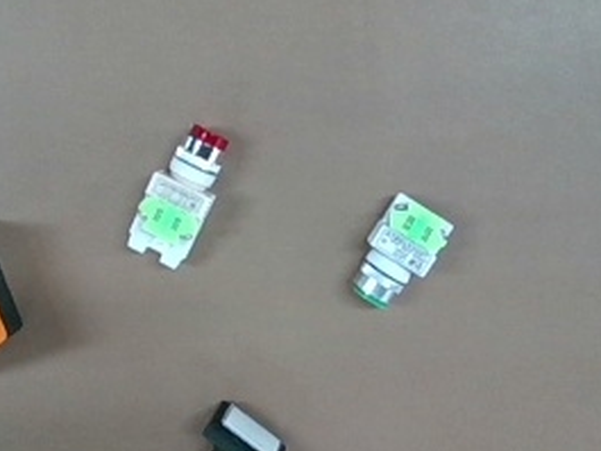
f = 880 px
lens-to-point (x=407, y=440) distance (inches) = 21.8
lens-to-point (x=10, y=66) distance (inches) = 20.9
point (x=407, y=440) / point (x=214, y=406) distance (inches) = 4.9
